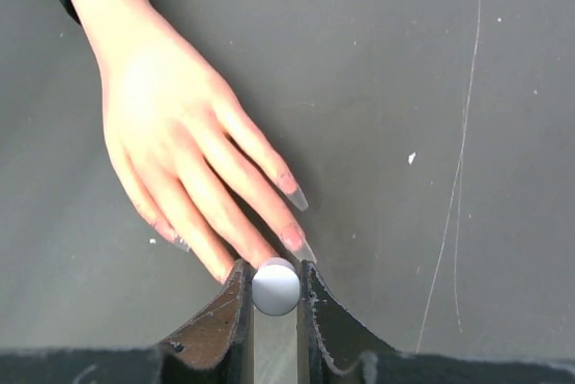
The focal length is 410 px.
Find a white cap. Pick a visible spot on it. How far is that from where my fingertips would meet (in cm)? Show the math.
Where the fingertips would meet: pixel (280, 270), depth ≈ 14.9 cm
White cap: pixel (276, 283), depth ≈ 12.2 cm
Forward = object depth − fingertip depth = 12.2 − 14.9 = -2.7 cm
Right of the fingertips ≈ -0.1 cm
Down from the fingertips ≈ 0.0 cm
Distance = √(forward² + right² + down²) = √((-2.7)² + (-0.1)² + 0.0²) = 2.7 cm
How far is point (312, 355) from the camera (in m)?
0.07
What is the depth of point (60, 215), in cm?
27.3
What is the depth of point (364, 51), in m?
0.24
